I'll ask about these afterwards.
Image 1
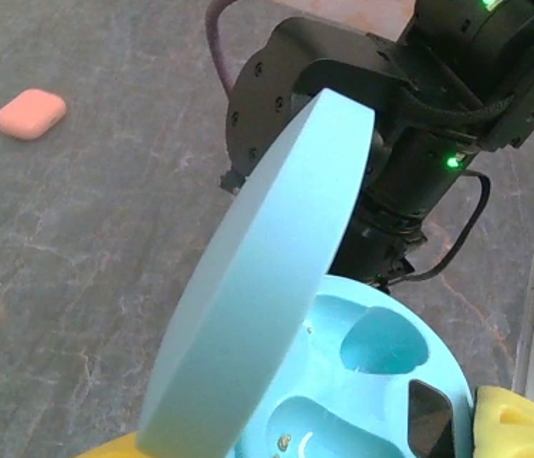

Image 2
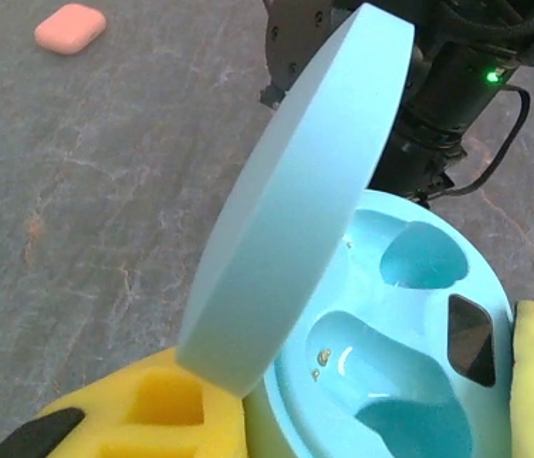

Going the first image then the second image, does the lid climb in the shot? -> yes
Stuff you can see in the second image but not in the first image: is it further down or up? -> down
